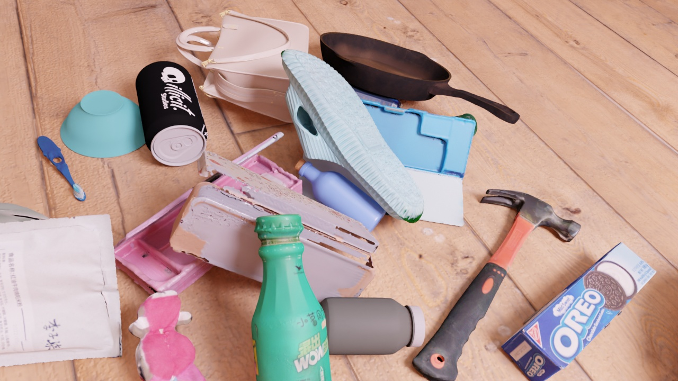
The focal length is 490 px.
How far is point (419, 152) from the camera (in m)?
0.678
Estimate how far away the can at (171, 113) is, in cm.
67.5
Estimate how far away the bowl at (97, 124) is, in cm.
67.3
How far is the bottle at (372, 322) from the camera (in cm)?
51.9
